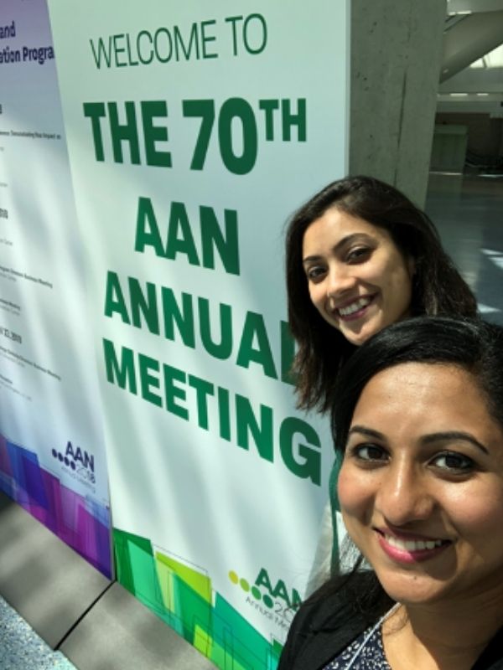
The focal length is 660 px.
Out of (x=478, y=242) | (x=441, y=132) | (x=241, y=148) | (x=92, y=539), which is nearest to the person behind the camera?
(x=241, y=148)

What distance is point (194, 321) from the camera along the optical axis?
175cm

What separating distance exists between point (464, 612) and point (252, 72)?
3.51ft

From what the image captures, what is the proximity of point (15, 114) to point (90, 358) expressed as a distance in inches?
32.5

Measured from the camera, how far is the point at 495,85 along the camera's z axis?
52.2ft

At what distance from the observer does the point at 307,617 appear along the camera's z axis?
1.04 metres

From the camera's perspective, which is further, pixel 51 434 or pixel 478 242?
pixel 478 242

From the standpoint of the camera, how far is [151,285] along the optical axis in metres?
1.83

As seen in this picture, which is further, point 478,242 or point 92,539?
point 478,242

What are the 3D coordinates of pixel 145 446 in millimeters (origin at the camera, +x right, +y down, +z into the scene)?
(-333, 351, 2080)

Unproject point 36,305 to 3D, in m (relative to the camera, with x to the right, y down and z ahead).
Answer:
(-0.77, -0.11, 2.36)

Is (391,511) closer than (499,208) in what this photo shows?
Yes

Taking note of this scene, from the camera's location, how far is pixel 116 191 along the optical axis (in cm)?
183

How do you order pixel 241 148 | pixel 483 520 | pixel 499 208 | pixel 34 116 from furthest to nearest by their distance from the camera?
pixel 499 208
pixel 34 116
pixel 241 148
pixel 483 520

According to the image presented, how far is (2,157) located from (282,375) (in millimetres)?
1336

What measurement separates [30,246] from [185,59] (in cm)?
105

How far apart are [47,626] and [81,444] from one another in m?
0.67

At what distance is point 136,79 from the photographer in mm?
1632

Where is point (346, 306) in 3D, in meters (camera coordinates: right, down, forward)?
(0.17, -0.05, 1.16)

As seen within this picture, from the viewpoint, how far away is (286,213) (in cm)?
141

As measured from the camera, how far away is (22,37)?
2.00 metres

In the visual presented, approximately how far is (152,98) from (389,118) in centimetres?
61

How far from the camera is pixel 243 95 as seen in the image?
54.4 inches
